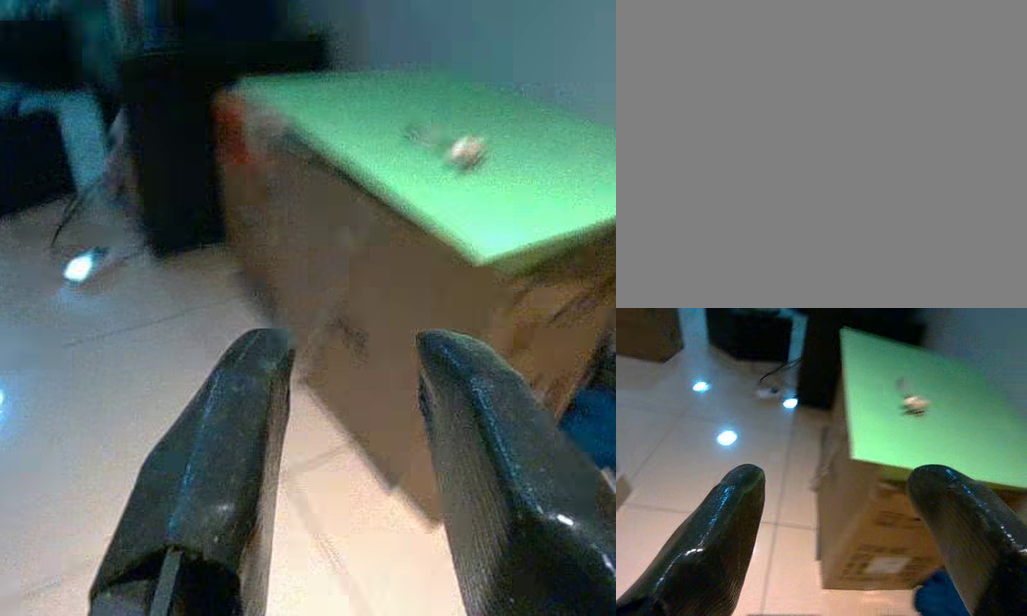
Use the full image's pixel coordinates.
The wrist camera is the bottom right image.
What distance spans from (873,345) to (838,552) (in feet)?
1.990

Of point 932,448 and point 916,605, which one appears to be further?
point 916,605

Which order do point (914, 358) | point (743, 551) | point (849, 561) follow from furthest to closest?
point (914, 358) → point (849, 561) → point (743, 551)

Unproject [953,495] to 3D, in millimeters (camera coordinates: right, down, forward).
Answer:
(38, 10, 76)

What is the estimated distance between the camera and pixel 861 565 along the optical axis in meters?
0.627

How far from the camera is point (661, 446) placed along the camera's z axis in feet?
3.264

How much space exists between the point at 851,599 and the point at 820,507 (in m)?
0.293

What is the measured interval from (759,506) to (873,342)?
0.840 meters

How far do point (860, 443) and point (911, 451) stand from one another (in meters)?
0.086

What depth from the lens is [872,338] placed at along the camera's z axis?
2.731ft

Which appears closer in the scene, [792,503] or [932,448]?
[932,448]

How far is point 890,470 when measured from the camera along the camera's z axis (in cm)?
38.3

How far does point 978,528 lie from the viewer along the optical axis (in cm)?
6.6

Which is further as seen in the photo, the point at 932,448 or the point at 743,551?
the point at 932,448

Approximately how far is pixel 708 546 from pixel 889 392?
1.765ft

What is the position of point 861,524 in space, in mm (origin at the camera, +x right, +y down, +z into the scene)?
(75, 122, 500)

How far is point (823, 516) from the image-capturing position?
2.709 feet

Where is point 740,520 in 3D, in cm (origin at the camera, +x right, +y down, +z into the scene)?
(-2.2, 1.7, 7.3)

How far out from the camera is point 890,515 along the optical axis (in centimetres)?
47.5

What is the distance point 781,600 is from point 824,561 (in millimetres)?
153

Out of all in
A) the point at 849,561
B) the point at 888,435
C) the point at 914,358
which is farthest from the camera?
the point at 914,358

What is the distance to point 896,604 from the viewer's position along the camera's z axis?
0.759 m

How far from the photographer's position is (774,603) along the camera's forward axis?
69.7 cm
